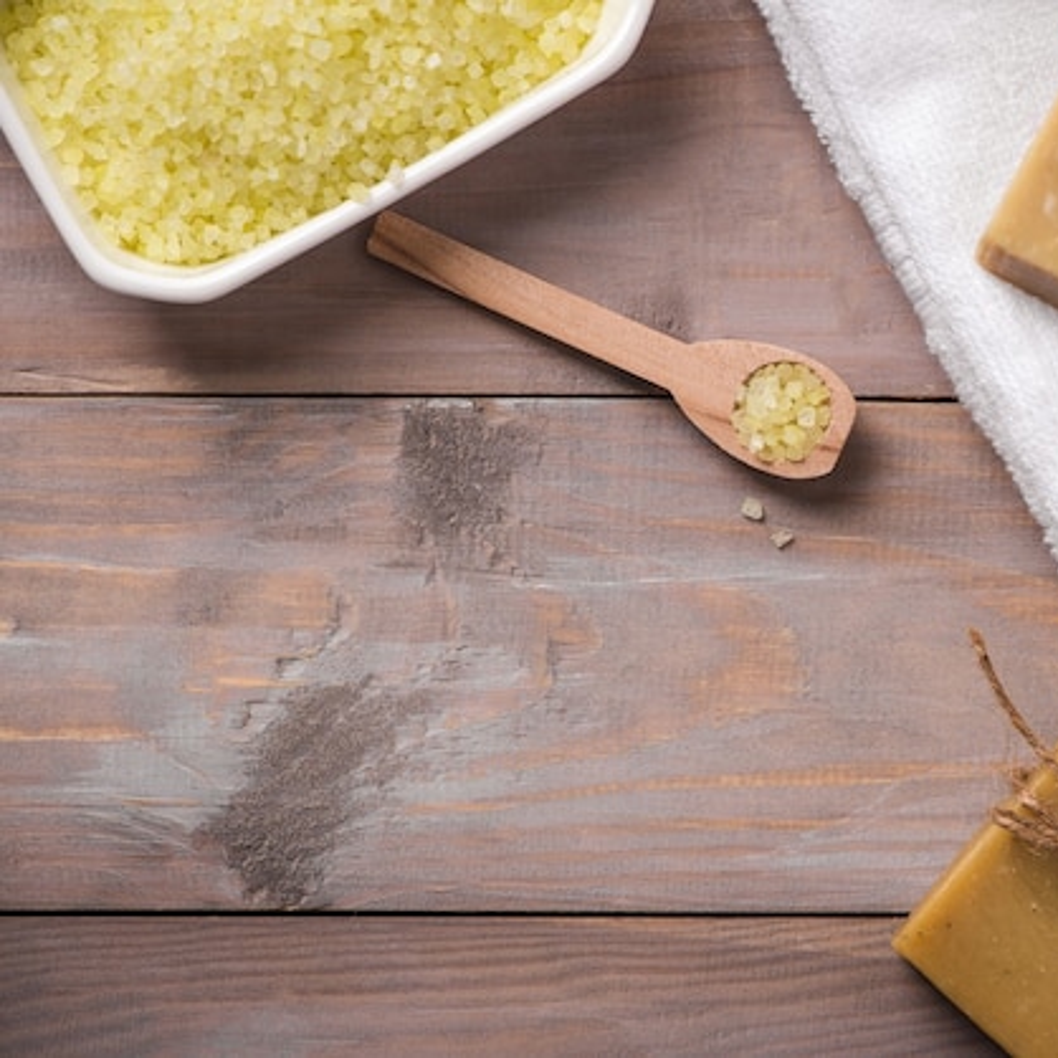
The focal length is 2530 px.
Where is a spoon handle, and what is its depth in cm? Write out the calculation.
Pixel: (527, 299)
Edge pixels: (373, 231), (674, 368)
Size in pixels = √((674 - 373)² + (368 - 231)²) = 331 px
Actual size ≈ 6.8 cm
Distance = focal length × actual size / size in pixels = 2530 × 6.8 / 331 = 52.0 cm
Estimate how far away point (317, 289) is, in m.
0.530
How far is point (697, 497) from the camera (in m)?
0.532
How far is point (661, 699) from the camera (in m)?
0.532
